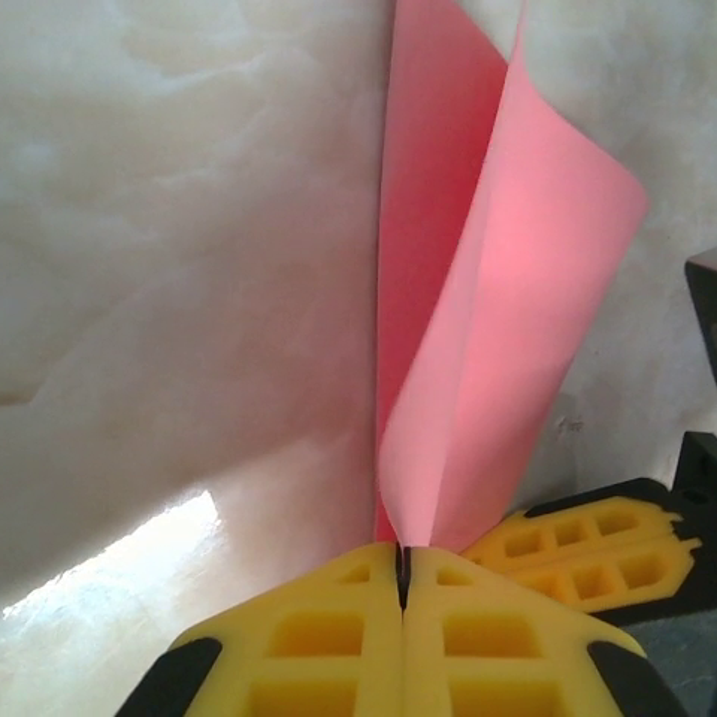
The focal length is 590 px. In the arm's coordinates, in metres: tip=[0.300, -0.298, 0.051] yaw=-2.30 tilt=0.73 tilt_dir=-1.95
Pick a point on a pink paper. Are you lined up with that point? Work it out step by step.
Pink paper: pixel (480, 342)
Where the gripper would land, going straight down: (291, 500)
Error right in the image: about 0.049 m
Error up in the image: about 0.028 m
Image right, in the arm's axes = (cos(yaw), sin(yaw)) = (cos(-2.30), sin(-2.30)) = (-0.666, -0.746)
Image up, in the arm's axes = (-sin(yaw), cos(yaw)) = (0.746, -0.666)
Move = error right * image right + error up * image up = 0.049 * (-0.666, -0.746) + 0.028 * (0.746, -0.666) = (-0.012, -0.055) m
Goal = tip + move = (0.300, -0.298) + (-0.012, -0.055) = (0.288, -0.353) m
Distance to move = sqrt((-0.012)^2 + (-0.055)^2) = 0.056 m
Lined up (within 0.02 m)? 0.056 >= 0.02, so no
